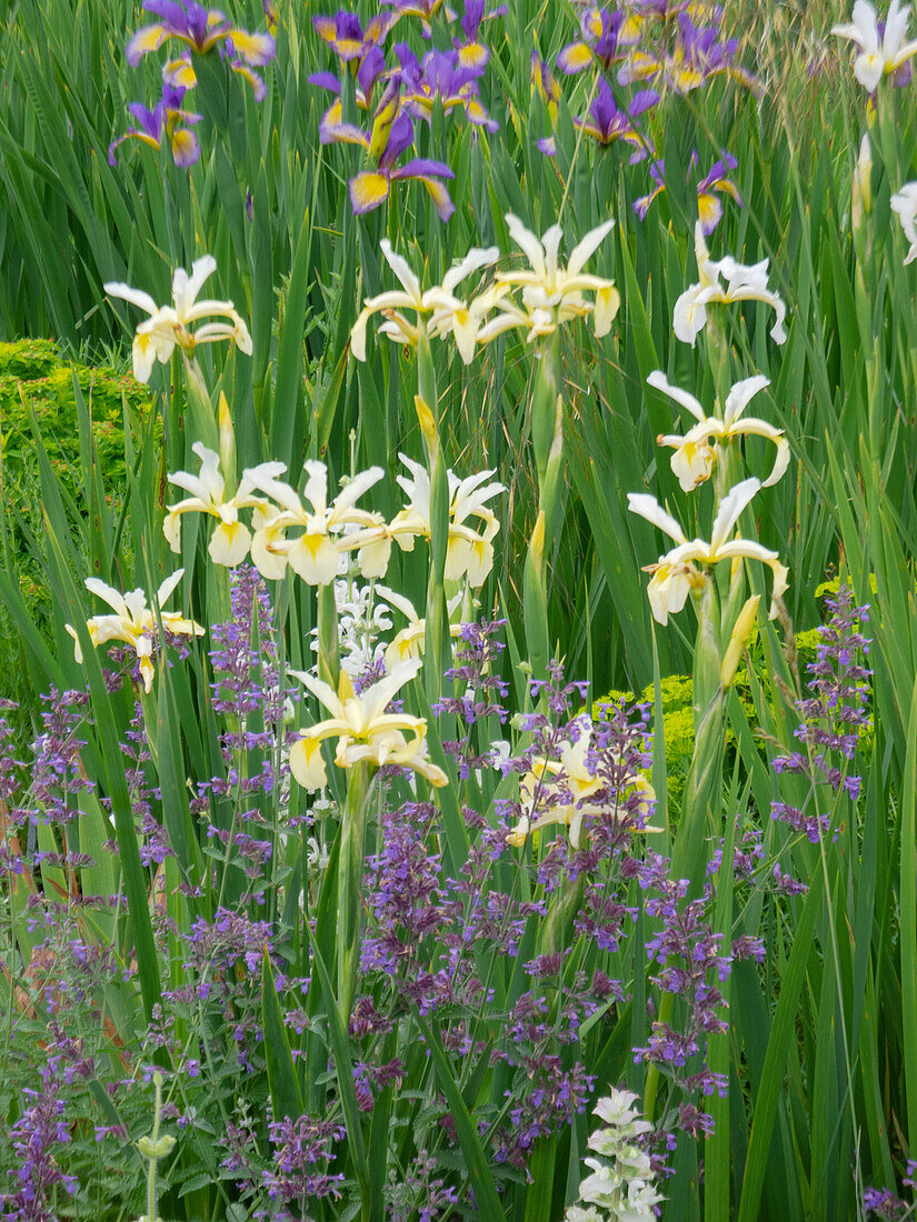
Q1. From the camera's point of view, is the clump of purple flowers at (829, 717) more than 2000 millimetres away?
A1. nope

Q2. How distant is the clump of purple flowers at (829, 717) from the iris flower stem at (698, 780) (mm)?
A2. ~129 millimetres

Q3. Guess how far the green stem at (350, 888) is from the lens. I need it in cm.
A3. I'd say 103.4 centimetres.

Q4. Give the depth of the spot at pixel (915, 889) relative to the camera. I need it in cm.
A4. It's 114.2 centimetres away.

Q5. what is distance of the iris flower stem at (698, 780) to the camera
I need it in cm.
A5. Roughly 106.3 centimetres from the viewpoint.

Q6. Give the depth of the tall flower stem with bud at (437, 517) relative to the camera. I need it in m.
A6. 1.213 metres, roughly.

